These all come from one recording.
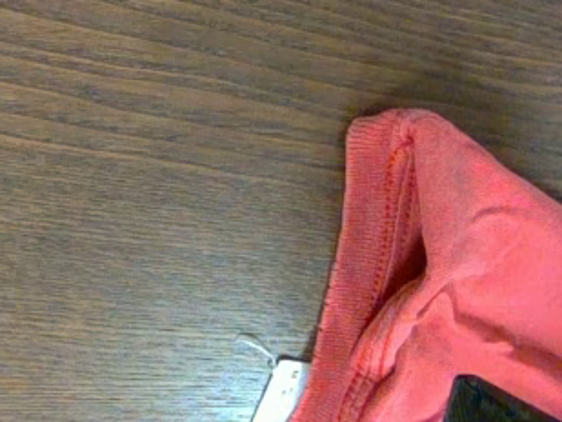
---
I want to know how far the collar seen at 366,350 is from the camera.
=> 205 millimetres
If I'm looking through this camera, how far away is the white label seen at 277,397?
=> 207 millimetres
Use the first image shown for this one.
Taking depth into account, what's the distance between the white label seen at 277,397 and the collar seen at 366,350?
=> 34 millimetres
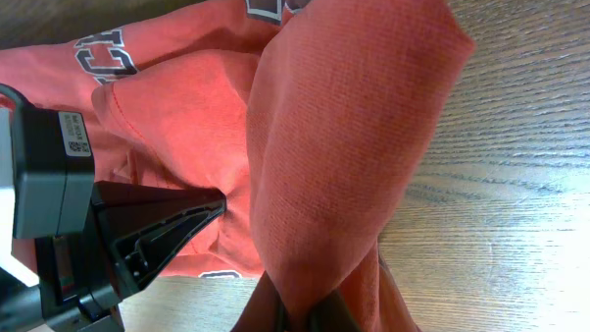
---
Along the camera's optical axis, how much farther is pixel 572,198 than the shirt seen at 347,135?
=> 81 millimetres
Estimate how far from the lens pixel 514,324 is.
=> 192 millimetres
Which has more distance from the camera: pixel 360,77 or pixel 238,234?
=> Pixel 238,234
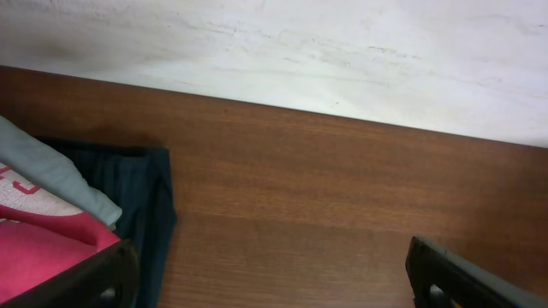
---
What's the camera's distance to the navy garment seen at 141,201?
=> 293 millimetres
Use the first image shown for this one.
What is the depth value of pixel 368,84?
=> 180 millimetres
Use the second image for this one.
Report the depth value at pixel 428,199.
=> 181 millimetres
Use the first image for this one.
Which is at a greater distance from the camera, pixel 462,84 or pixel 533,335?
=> Pixel 533,335
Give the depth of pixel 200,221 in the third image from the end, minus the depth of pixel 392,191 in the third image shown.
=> -199 millimetres
